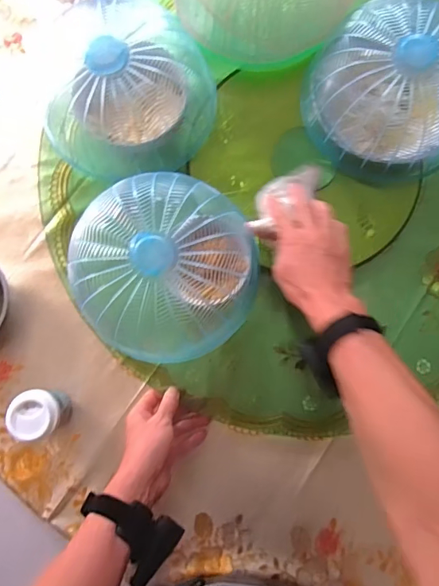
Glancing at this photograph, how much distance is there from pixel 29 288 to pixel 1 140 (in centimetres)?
22.3

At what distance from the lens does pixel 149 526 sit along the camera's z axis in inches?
19.31

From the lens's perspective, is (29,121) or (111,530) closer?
(111,530)

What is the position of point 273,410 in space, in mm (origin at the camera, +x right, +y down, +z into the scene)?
(74, 158, 617)

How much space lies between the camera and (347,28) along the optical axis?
1.852ft

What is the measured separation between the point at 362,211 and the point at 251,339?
23.8 cm

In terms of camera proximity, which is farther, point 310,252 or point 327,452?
point 327,452

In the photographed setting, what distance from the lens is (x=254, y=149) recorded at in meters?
0.638

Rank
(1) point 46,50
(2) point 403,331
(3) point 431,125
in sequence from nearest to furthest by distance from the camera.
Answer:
1. (3) point 431,125
2. (2) point 403,331
3. (1) point 46,50

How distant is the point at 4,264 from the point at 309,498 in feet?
1.721

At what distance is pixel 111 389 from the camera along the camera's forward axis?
0.631 m

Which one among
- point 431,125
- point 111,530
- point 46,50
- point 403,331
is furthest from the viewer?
point 46,50

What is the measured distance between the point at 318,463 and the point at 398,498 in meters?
0.280

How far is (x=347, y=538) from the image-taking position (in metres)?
0.596

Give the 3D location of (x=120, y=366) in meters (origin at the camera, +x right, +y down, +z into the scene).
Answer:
(-0.134, 0.100, 0.633)

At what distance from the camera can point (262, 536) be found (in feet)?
1.973

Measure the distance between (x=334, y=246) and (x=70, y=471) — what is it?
0.446m

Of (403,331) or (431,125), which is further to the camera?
(403,331)

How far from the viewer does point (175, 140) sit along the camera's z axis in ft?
2.002

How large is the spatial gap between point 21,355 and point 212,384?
0.266 m

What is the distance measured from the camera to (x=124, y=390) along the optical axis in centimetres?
62.9

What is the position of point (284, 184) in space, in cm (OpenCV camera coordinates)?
(8.7, -14.6, 58.8)

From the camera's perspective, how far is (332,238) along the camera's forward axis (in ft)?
1.695
